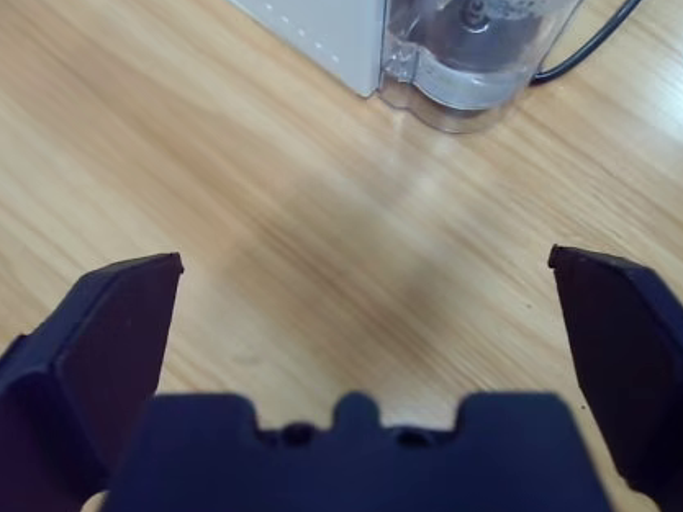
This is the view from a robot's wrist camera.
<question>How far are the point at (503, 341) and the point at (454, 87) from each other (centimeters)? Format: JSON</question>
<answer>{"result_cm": 12.9}</answer>
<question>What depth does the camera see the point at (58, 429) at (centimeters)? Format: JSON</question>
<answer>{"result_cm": 7.4}</answer>
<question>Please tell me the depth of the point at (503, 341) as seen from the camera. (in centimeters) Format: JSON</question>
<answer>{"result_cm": 24.6}</answer>
